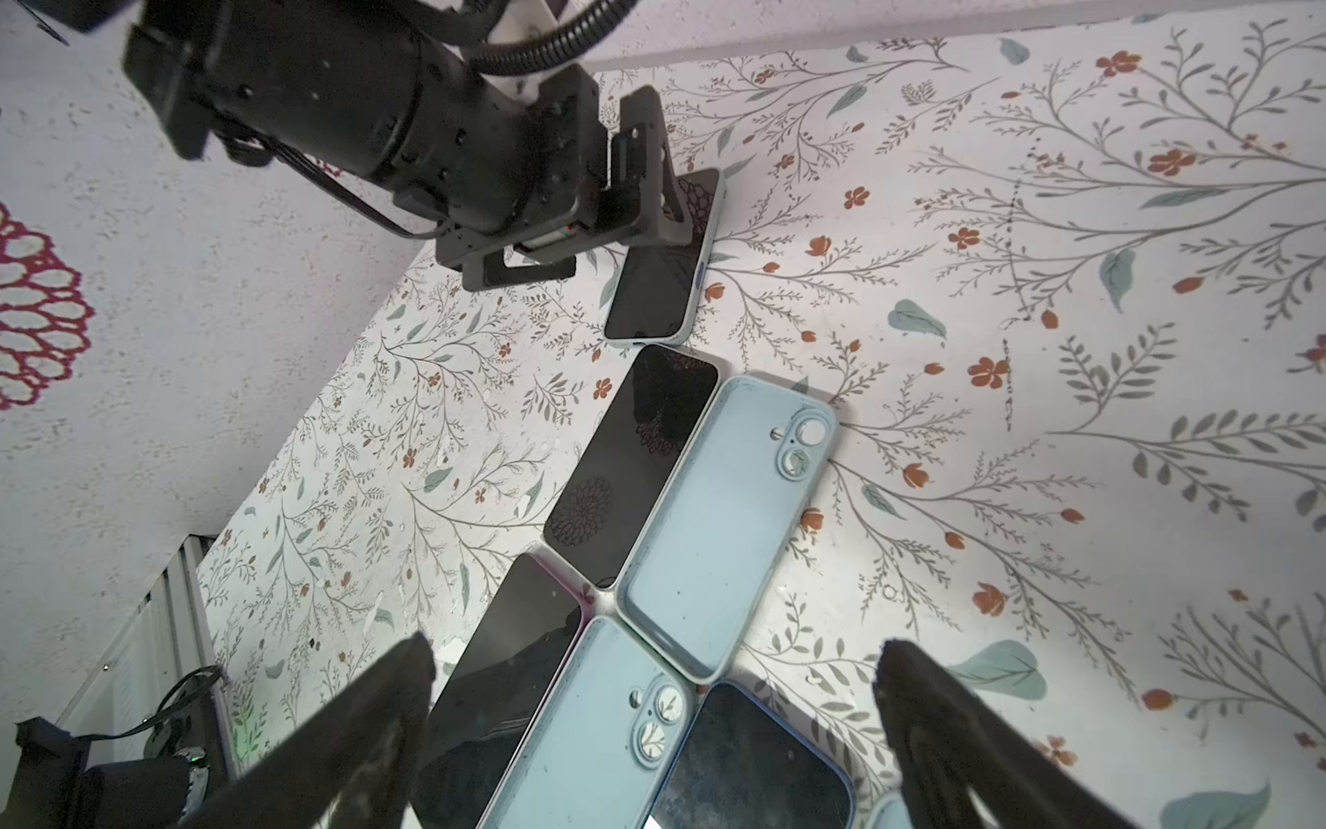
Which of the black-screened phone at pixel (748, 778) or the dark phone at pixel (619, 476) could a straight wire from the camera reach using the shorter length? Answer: The black-screened phone
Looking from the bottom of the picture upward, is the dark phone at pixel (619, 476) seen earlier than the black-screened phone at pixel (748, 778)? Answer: No
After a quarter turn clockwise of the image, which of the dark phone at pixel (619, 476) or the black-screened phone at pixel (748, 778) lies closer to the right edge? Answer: The dark phone
